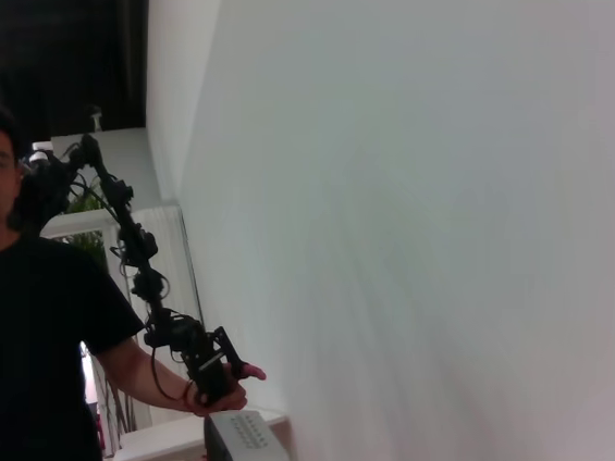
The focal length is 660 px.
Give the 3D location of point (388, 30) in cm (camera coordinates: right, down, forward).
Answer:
(9.9, -24.7, 81.2)

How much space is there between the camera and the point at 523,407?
0.668m

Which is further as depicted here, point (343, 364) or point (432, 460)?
point (343, 364)

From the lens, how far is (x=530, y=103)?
588mm

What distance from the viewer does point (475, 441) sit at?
2.520 ft

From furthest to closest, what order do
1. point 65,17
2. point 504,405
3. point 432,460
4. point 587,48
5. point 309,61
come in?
point 65,17, point 309,61, point 432,460, point 504,405, point 587,48

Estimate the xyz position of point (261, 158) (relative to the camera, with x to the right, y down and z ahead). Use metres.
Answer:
(-0.100, -0.159, 1.444)

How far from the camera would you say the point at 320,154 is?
1096 millimetres

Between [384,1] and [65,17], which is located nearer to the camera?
[384,1]

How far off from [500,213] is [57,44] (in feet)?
10.819

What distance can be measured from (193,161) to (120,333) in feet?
3.383

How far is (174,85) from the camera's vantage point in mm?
2372

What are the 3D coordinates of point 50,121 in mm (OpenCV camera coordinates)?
(-1551, -662, 4038)

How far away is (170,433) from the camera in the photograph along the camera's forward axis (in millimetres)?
1885

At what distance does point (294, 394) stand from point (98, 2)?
2.485m

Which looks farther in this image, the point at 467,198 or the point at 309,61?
the point at 309,61

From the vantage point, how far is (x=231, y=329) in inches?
80.76

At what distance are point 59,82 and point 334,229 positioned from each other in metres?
3.111

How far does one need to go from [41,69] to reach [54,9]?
0.477 meters

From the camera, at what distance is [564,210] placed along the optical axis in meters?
0.568

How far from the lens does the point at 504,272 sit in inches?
26.05

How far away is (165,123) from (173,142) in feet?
0.488

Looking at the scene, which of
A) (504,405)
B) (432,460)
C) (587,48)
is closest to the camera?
(587,48)
